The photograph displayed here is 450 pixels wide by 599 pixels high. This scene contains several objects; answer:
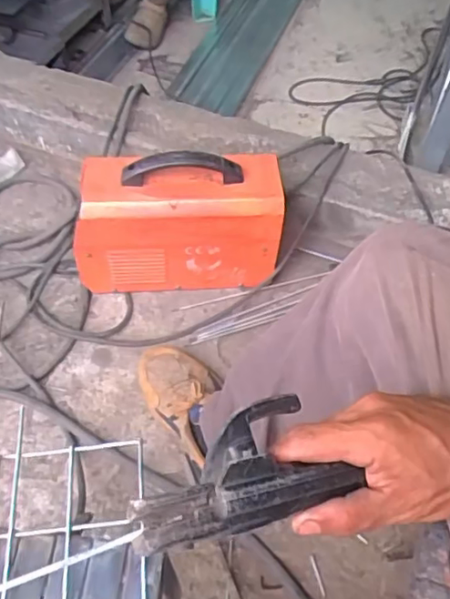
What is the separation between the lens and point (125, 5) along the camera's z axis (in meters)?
1.950

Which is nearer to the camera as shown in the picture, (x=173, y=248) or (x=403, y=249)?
(x=403, y=249)

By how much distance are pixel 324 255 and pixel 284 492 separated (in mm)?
766

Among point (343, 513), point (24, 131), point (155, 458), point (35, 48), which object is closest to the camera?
point (343, 513)

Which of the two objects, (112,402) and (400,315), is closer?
(400,315)

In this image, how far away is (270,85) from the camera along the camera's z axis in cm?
177.8

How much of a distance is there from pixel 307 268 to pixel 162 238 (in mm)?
291

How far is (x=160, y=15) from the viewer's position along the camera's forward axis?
1.829m

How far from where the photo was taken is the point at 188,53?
184.0cm

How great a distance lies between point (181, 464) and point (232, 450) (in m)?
0.532

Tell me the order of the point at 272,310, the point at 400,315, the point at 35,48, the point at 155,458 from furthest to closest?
the point at 35,48 > the point at 272,310 > the point at 155,458 > the point at 400,315

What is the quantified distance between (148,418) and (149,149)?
511 mm

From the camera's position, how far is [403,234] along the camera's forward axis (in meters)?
0.457

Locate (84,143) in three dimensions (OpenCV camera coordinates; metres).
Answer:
(-0.277, -0.308, 1.099)

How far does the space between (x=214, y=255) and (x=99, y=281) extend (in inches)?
7.88

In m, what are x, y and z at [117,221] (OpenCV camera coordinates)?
(-0.161, -0.117, 0.845)

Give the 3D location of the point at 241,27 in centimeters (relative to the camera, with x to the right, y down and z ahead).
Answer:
(5.8, -93.3, 190.6)

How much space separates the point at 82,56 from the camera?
5.991 ft

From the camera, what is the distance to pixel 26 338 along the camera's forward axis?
941 millimetres

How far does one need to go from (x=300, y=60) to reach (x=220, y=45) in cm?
27.1

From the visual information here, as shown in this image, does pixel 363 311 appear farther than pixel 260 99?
No

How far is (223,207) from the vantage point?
855 mm

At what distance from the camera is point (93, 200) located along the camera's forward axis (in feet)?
2.775
